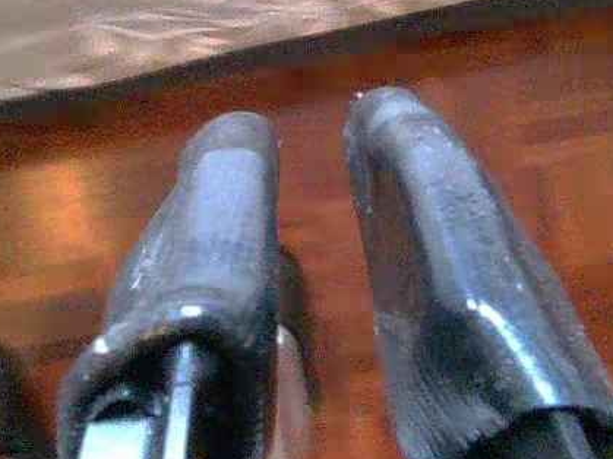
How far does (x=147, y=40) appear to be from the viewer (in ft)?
1.335

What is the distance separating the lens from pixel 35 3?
34.1 centimetres

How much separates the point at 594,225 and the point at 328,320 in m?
0.325

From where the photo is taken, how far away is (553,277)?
0.066 m

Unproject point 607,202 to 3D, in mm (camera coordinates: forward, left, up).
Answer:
(667, -344, 31)

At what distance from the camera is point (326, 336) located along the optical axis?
687mm

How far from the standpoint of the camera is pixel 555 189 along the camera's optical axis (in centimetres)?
66.4

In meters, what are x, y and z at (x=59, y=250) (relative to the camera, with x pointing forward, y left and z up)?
(0.680, 0.291, -0.025)

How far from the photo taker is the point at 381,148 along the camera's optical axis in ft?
0.245

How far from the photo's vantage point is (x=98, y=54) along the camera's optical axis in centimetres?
41.1

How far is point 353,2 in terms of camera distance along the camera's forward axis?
0.429 m

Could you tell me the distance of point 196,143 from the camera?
0.079m

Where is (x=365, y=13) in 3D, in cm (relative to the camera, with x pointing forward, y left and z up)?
(44.7, -4.5, 16.7)
